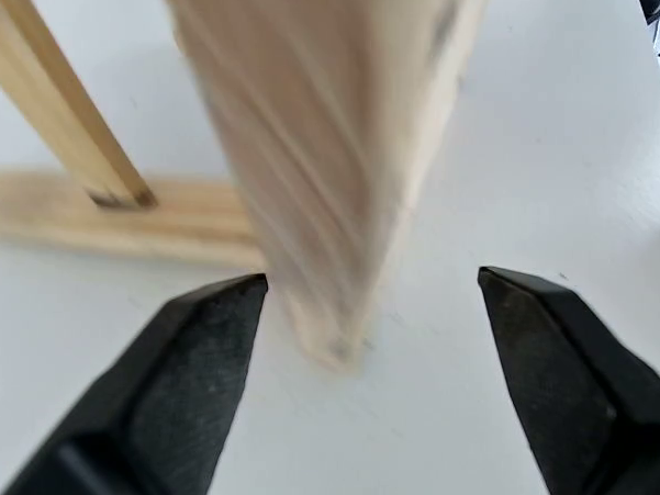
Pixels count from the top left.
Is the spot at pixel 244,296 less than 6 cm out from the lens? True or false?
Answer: False.
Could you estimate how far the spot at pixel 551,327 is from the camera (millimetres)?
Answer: 61
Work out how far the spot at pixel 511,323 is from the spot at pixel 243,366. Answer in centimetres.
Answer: 7
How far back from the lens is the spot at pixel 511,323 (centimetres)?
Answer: 8
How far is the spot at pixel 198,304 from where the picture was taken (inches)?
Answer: 3
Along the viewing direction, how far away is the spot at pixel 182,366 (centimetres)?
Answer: 6
